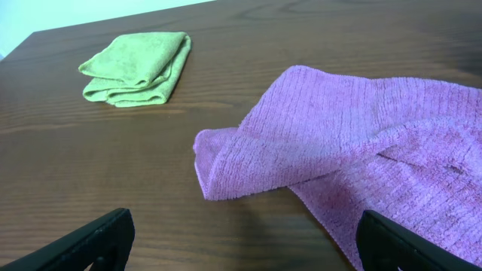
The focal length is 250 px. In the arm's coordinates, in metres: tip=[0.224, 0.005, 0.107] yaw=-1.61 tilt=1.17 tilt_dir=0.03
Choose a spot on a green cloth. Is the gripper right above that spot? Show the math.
Green cloth: at (134, 68)
Spot straight below the gripper: below the image
Error right in the image ≈ -0.176 m
Error up in the image ≈ 0.269 m
Image right, in the arm's axes = (cos(yaw), sin(yaw)) = (cos(-1.61), sin(-1.61)) = (-0.039, -0.999)
Image up, in the arm's axes = (-sin(yaw), cos(yaw)) = (0.999, -0.039)
Move = error right × image right + error up × image up = -0.176 × (-0.039, -0.999) + 0.269 × (0.999, -0.039) = (0.276, 0.165) m
Target = tip + move = (0.224, 0.005) + (0.276, 0.165) = (0.500, 0.170) m
Length of the move = √(0.276² + 0.165²) = 0.322 m
Lined up (within 0.02 m)? 0.322 ≥ 0.02, so no
